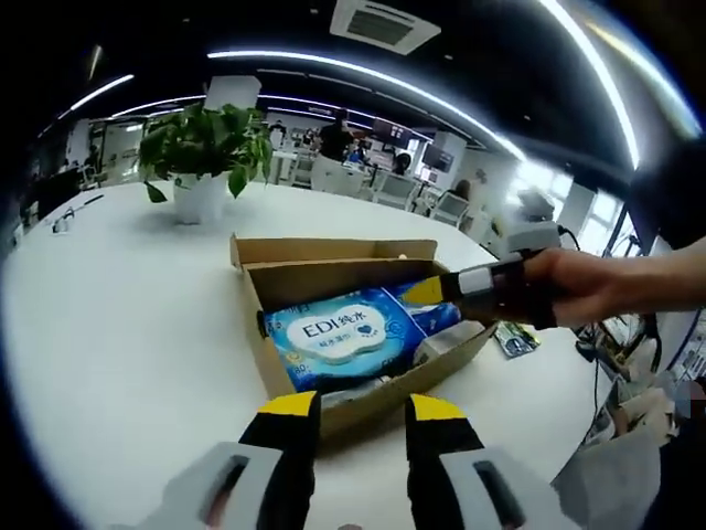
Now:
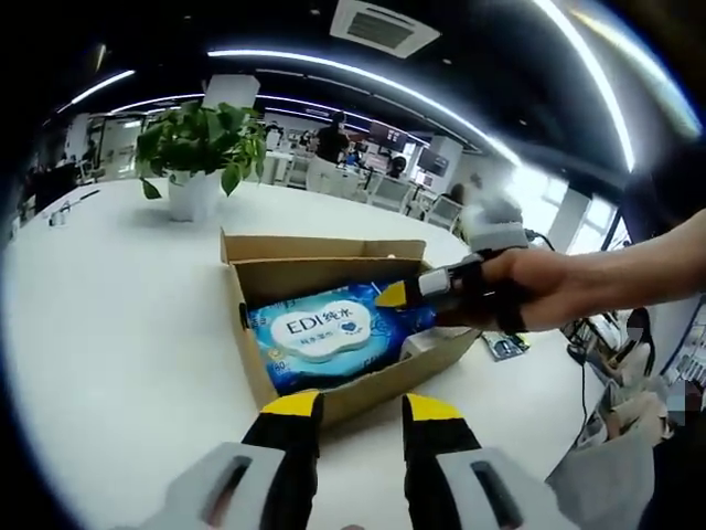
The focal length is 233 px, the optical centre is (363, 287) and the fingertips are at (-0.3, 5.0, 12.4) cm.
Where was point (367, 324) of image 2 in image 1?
[382, 327]
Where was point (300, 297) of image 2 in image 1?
[313, 301]
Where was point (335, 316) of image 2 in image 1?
[350, 319]
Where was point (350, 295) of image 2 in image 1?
[361, 299]
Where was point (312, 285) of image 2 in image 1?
[326, 288]
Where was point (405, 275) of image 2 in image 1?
[418, 276]
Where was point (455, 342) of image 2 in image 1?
[471, 343]
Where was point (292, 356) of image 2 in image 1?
[312, 358]
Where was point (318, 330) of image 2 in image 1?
[335, 333]
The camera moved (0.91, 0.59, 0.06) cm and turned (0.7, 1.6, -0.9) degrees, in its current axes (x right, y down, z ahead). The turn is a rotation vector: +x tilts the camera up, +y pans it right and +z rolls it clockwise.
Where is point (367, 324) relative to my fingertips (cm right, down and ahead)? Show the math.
Same point in image 1: (382, 327)
Lens distortion: small
Corrected for the turn = (382, 327) rotated by (-0.7, -1.6, 0.9) degrees = (375, 330)
Disparity in x = 375 − 367 = 8 px, too small to triangulate
Depth ≈ 24.9 cm
Right of the camera = (x − centre x) × depth / focal length = (367 − 363) × 24.9 / 233 = 0.4 cm
Down from the camera = (y − centre y) × depth / focal length = (324 − 287) × 24.9 / 233 = 4.0 cm
Offset = (right, down, depth) − fingertips = (0.4, 4.0, 24.9) − (-0.3, 5.0, 12.4) = (0.7, -1.0, 12.5) cm
Would the fingertips close on that exact spot? no
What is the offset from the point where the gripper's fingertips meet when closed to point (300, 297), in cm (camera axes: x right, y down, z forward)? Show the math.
Same point in image 1: (313, 301)
Lens distortion: small
Corrected for the turn = (313, 301) rotated by (-0.7, -1.6, 0.9) degrees = (306, 303)
Disparity in x = 306 − 300 = 6 px, too small to triangulate
Depth ≈ 27.6 cm
Right of the camera = (x − centre x) × depth / focal length = (300 − 363) × 27.6 / 233 = -7.5 cm
Down from the camera = (y − centre y) × depth / focal length = (297 − 287) × 27.6 / 233 = 1.2 cm
Offset = (right, down, depth) − fingertips = (-7.5, 1.2, 27.6) − (-0.3, 5.0, 12.4) = (-7.2, -3.8, 15.2) cm
Would the fingertips close on that exact spot? no
